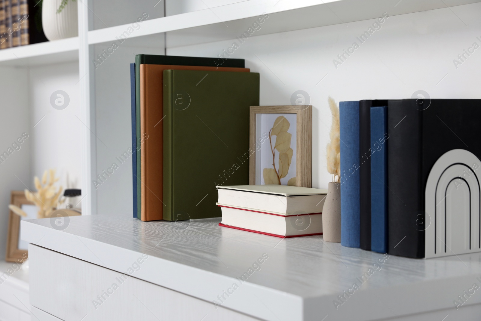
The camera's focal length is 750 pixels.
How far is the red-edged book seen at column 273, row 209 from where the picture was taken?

108.8 cm.

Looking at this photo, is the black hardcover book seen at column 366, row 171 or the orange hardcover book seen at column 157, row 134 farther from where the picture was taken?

The orange hardcover book, it's more distant.

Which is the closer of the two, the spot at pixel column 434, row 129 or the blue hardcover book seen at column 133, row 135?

The spot at pixel column 434, row 129 sits closer.

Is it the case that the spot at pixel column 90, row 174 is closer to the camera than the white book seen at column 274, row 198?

No

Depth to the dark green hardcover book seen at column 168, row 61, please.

Approximately 123.0 cm.

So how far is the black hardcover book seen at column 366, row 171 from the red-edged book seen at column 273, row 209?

~16.4 cm

